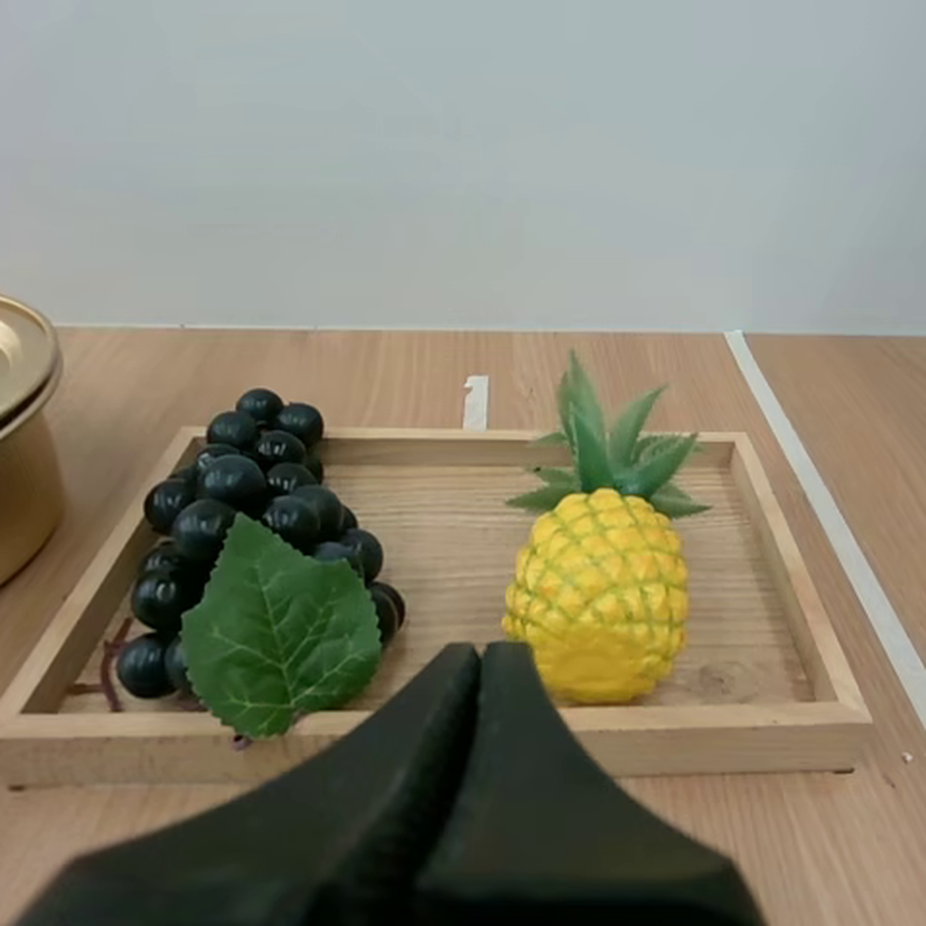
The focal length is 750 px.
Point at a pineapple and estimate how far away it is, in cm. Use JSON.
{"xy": [597, 589], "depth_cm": 21.8}
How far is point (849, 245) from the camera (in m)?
0.46
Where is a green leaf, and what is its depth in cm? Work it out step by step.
Pixel: (282, 626)
Edges: (233, 730), (324, 560)
Size in pixels = √((324 - 233)² + (730 - 560)²) = 193 px
Real size ≈ 5.2 cm
Depth = focal length × real size / size in pixels = 750 × 5.2 / 193 = 20.2 cm
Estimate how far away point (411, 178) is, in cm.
42.3
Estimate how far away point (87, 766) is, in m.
0.22
